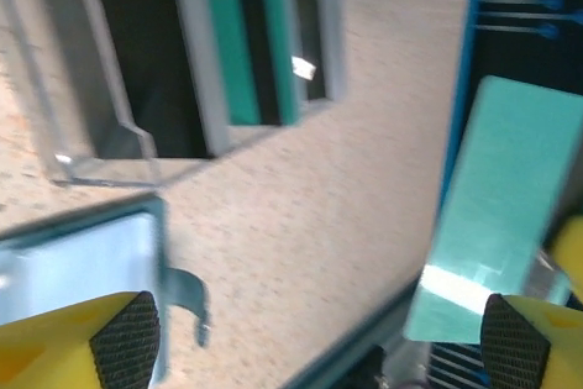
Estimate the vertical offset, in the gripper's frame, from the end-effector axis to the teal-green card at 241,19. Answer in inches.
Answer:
up: 1.1 in
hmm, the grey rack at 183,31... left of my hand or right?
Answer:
left
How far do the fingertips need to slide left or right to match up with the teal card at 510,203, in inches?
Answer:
right: 2.2 in
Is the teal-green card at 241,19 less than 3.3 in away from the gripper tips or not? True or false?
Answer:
false
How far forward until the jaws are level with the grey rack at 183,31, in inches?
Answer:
about 4.0 in
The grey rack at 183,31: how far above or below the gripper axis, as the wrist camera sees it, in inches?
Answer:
up: 1.2 in
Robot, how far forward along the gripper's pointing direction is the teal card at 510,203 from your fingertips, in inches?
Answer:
about 2.0 in
